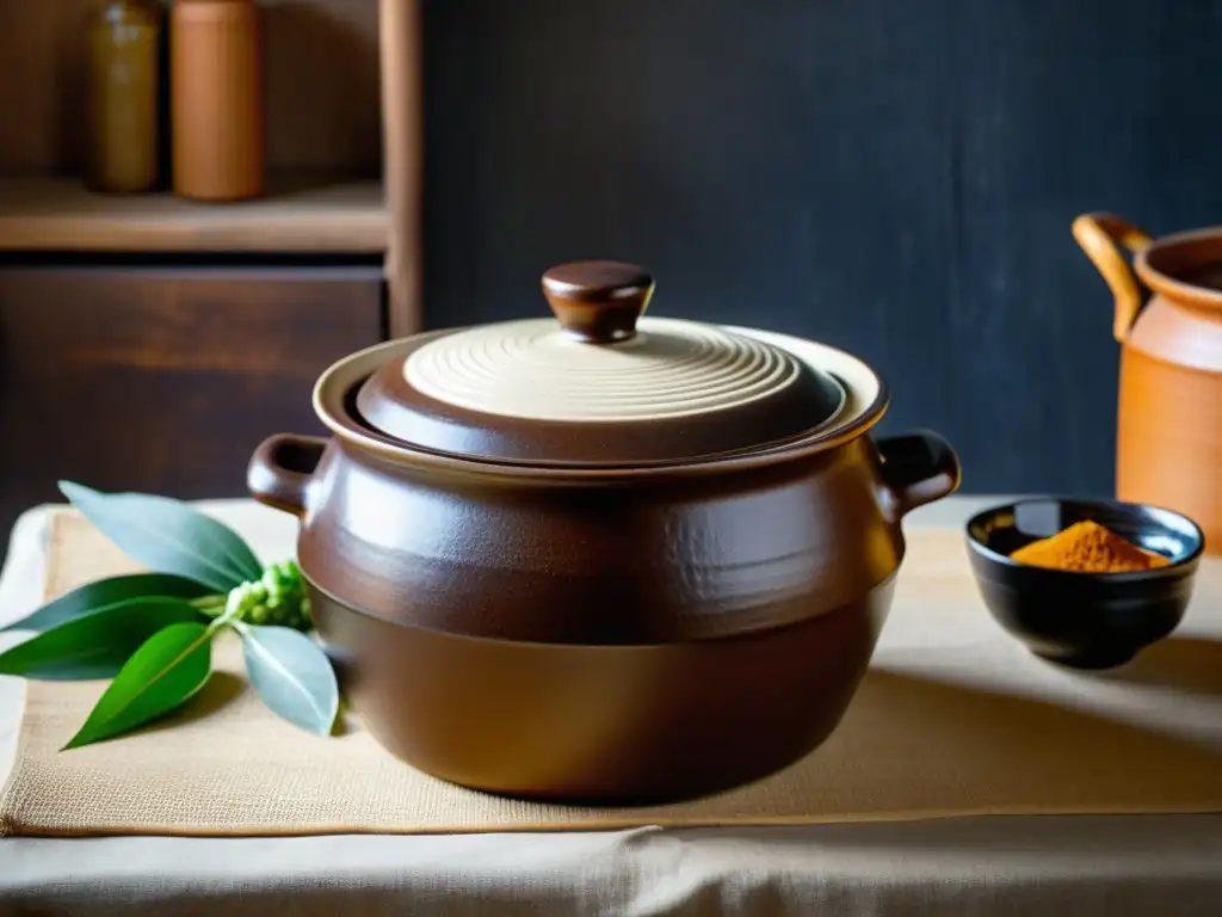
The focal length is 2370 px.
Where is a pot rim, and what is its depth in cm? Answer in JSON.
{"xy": [405, 453], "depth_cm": 88.3}
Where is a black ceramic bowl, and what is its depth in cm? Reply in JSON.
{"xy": [1084, 598], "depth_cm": 101.9}
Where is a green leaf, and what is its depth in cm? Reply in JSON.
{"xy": [167, 537], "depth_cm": 110.0}
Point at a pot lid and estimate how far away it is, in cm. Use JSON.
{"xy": [597, 383], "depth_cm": 92.2}
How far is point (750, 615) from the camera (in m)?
0.88
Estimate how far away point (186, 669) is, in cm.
100.5
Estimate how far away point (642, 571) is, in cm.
87.0
